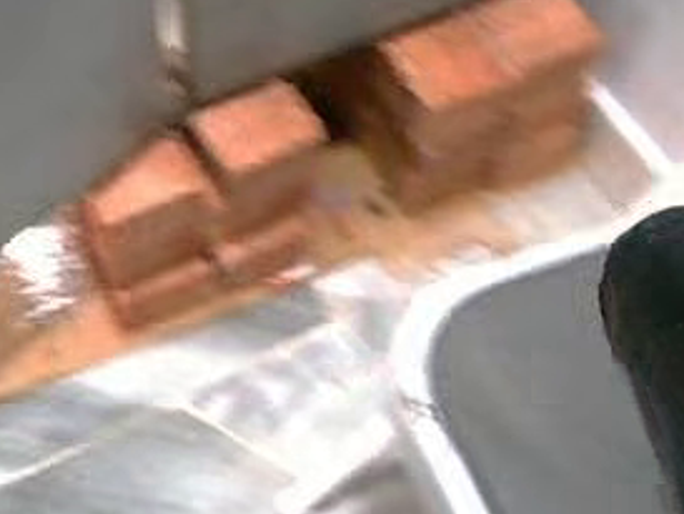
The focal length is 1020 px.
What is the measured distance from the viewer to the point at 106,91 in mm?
799

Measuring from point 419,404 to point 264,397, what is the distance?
17.14 inches

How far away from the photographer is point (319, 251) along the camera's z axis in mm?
1010

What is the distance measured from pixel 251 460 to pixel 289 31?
378 millimetres

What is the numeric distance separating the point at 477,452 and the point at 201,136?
0.44 m

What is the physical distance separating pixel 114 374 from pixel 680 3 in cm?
60.6

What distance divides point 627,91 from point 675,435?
95.6 cm

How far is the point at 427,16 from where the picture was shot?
916 millimetres

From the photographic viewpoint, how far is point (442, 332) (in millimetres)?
546

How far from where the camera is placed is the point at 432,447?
513 mm

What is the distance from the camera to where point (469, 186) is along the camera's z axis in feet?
3.39

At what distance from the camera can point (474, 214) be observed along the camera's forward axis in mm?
1048

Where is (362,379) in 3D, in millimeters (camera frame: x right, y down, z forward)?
(16, 112, 953)

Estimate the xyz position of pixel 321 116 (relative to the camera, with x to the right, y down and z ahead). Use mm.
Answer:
(-22, -143, 1032)

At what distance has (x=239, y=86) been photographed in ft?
2.84

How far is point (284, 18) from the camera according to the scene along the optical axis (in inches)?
32.58

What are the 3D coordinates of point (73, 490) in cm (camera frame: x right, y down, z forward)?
(-23.8, 20.7, 88.9)

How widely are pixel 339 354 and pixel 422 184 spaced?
0.594 ft
